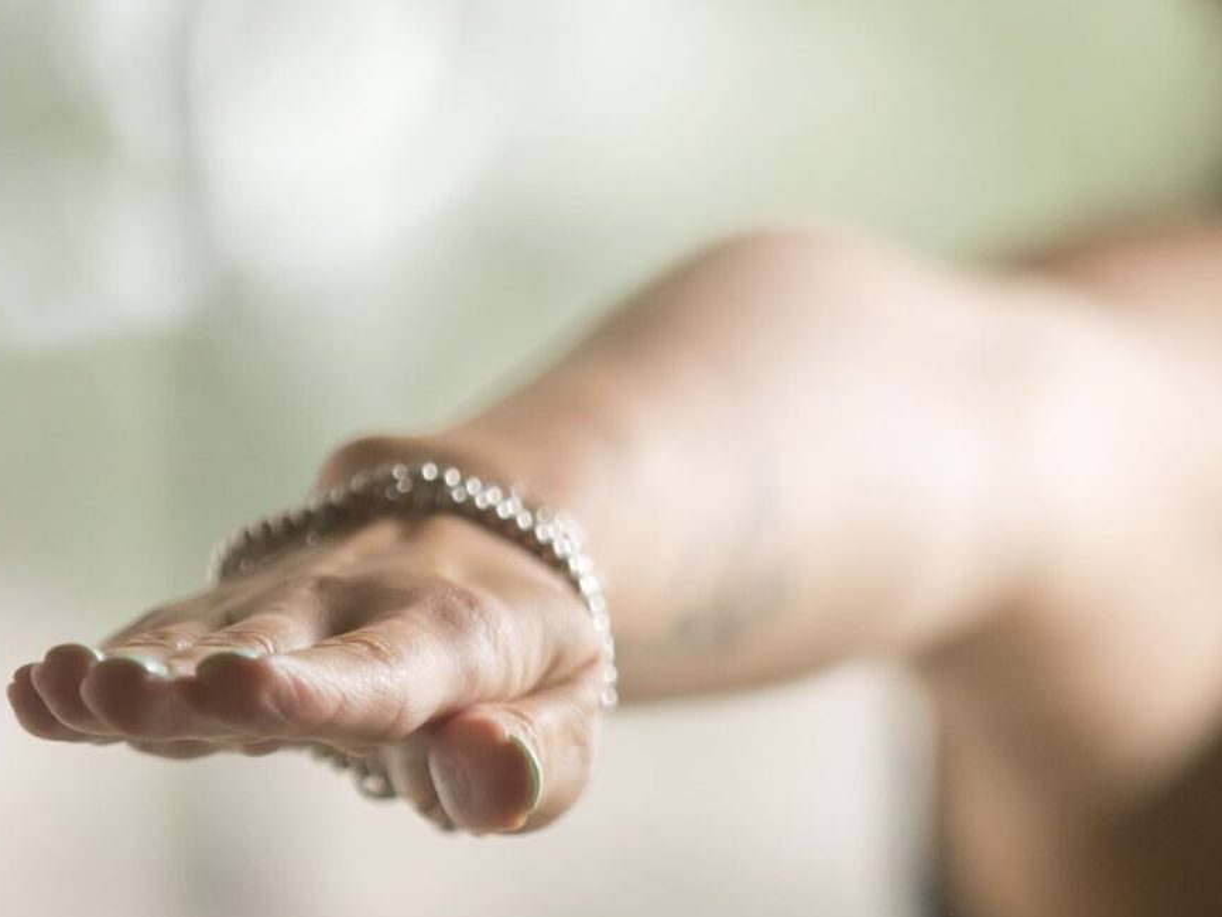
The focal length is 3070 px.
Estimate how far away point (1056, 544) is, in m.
0.69
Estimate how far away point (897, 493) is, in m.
0.64
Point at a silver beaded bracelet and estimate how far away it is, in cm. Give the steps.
Position in the image: (427, 503)
Edges: (235, 531), (602, 577)
Apparent size = sqrt((602 - 235)^2 + (577 - 531)^2) = 370 px
Actual size: about 6.4 cm
Distance = focal length * actual size / apparent size = 3070 * 6.4 / 370 = 53.1 cm
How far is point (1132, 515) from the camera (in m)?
0.72
